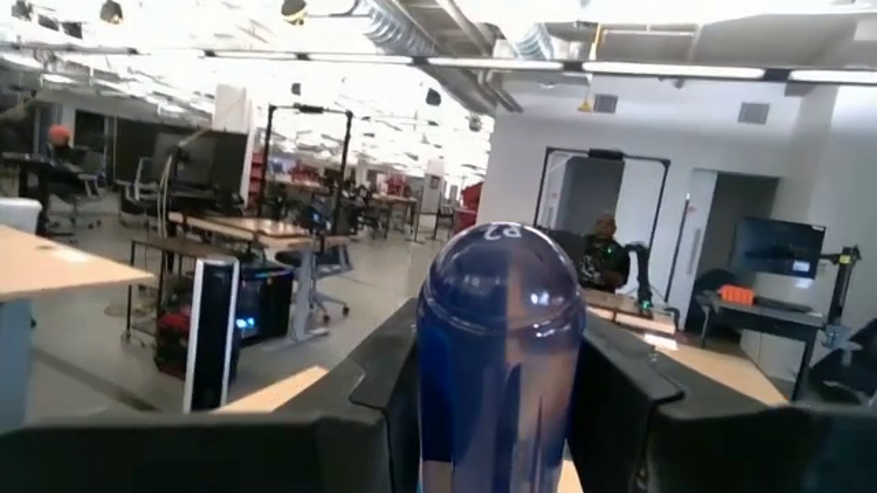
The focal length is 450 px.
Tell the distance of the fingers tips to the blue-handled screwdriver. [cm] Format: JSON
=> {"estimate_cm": 3.5}
